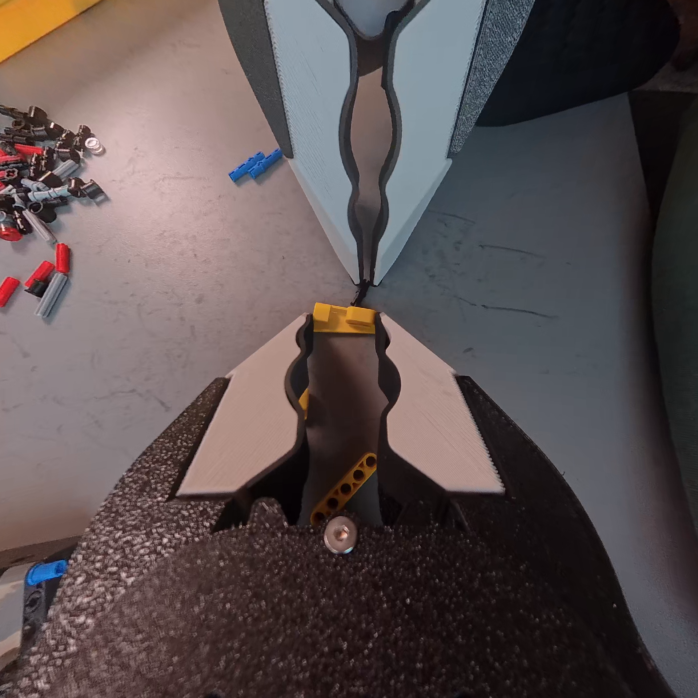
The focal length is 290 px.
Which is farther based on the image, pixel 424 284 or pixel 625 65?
pixel 625 65

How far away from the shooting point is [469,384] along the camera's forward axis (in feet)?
0.304

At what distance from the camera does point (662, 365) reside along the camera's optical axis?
0.145 metres

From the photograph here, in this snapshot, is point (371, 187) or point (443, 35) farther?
point (371, 187)

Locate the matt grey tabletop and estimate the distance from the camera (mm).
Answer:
(529, 226), 173 mm

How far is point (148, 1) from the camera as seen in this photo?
0.666 ft

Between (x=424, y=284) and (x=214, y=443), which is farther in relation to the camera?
(x=424, y=284)

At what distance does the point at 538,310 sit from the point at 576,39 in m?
0.174

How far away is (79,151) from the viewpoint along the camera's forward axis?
0.172 m

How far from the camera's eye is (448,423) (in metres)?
0.079

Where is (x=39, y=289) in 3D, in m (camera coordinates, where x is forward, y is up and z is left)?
(0.147, 0.030, 0.156)

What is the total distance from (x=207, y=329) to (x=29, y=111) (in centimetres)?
17.0

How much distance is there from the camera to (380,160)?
18.1 cm

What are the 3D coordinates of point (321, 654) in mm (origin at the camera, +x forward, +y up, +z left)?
(40, -41, 4)

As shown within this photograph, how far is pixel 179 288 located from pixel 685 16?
2315 mm

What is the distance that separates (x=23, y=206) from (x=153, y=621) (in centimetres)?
22.4

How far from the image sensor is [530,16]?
0.599 ft

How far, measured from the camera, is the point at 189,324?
0.498 ft
